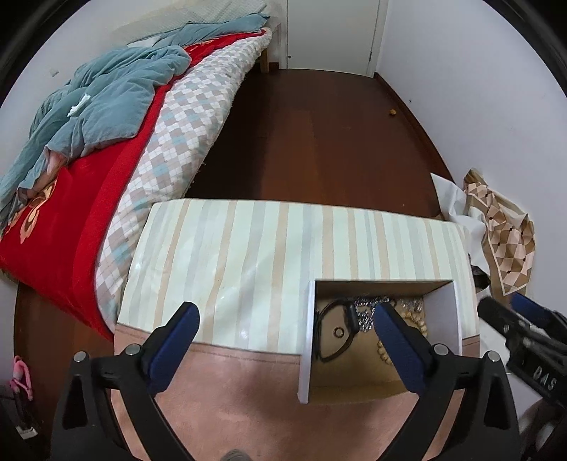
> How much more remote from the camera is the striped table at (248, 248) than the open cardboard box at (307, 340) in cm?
11.7 centimeters
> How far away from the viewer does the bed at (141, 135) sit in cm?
36.6 centimeters
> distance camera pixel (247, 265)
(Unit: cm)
28.4 centimeters
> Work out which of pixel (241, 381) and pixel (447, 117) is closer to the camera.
Pixel (241, 381)
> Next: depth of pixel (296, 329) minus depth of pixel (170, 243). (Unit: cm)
-4.9 centimeters
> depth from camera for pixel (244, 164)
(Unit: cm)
98.9 centimeters
